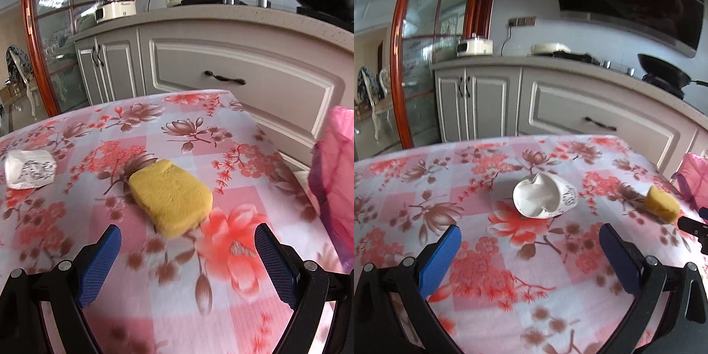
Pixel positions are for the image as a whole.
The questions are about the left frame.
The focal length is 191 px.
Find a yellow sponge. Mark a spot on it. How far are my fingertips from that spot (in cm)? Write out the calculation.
Where the fingertips would meet: pixel (190, 229), depth: about 12.9 cm
Yellow sponge: pixel (170, 196), depth: about 14.8 cm
Forward = object depth - fingertip depth = 14.8 - 12.9 = 1.9 cm
Right of the fingertips: about -1.5 cm
Down from the fingertips: about -2.2 cm
Total distance = sqrt(forward^2 + right^2 + down^2) = sqrt(1.9^2 + (-1.5)^2 + (-2.2)^2) = 3.3 cm
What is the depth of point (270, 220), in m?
0.164
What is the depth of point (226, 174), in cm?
20.5
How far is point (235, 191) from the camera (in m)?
0.188
